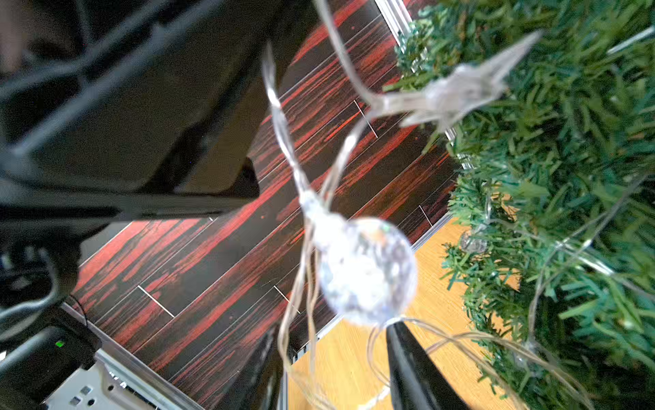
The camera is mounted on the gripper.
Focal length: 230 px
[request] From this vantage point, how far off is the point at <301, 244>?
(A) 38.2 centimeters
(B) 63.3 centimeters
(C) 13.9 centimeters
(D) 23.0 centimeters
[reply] B
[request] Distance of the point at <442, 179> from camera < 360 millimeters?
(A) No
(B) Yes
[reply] A
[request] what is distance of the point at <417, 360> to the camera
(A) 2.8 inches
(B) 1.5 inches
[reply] A
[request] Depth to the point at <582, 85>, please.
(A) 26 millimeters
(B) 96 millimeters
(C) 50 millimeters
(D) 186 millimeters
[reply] B
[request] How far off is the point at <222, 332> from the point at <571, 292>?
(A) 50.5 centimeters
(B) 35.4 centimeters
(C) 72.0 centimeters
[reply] C
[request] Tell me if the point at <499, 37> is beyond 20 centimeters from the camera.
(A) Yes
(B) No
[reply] B
